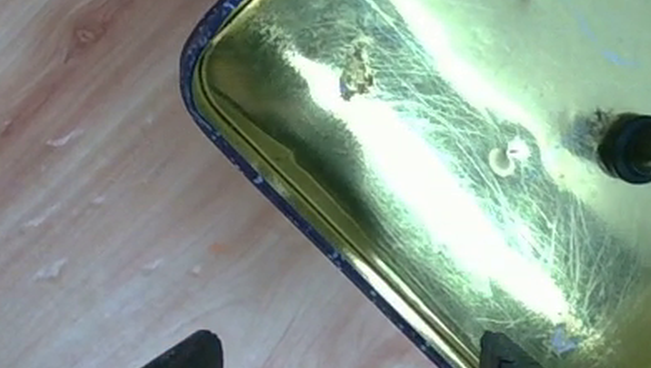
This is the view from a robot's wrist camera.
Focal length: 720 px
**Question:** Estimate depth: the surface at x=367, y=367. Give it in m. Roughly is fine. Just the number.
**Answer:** 0.21

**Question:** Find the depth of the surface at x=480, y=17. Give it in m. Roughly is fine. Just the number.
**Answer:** 0.20

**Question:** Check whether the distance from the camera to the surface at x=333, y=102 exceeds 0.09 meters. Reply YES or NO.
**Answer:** YES

